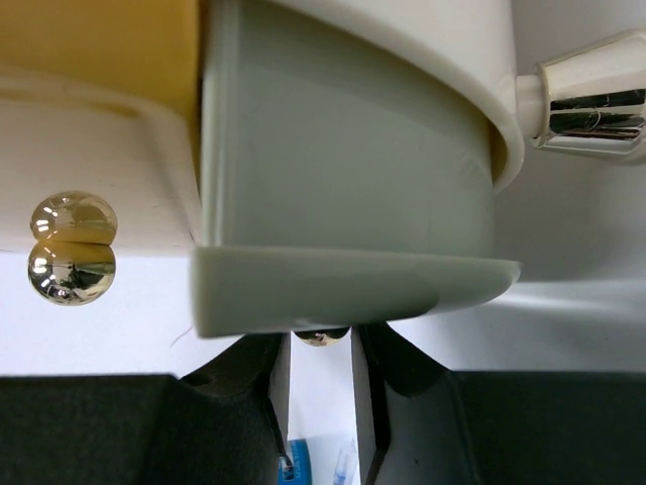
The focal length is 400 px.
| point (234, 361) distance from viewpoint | 0.086m |
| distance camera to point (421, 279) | 0.076m |
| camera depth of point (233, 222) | 0.061m |
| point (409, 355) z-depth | 0.089m |
